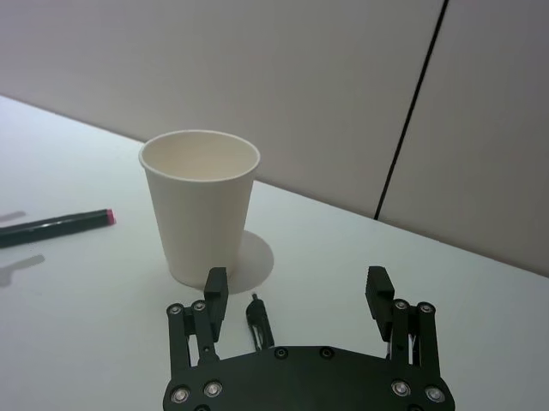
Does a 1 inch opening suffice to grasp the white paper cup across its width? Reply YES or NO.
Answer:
NO
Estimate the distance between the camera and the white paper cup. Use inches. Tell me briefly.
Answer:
Estimated at 11.7 inches.
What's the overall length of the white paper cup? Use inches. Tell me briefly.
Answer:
It comes to about 5.0 inches.
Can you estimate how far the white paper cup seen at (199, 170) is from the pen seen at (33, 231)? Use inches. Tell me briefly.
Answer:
The distance is about 6.6 inches.
